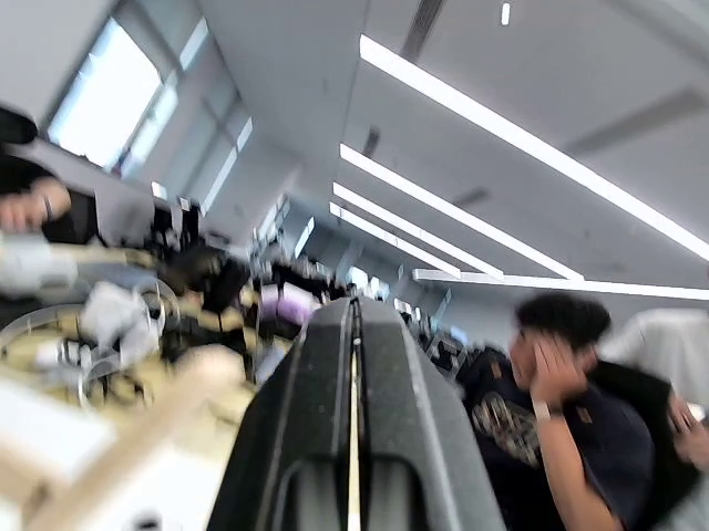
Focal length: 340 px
[request] I'd like to know which is nearer the camera: pixel x=606, y=85 or pixel x=42, y=426.
A: pixel x=606, y=85
B: pixel x=42, y=426
[reply] B
[request] Is the camera more than 30cm away from pixel x=132, y=337?
A: Yes
B: No
[reply] A
[request] What depth would a depth sensor at the camera report for pixel x=635, y=47?
A: 87cm
B: 48cm
C: 289cm
D: 159cm
[reply] D
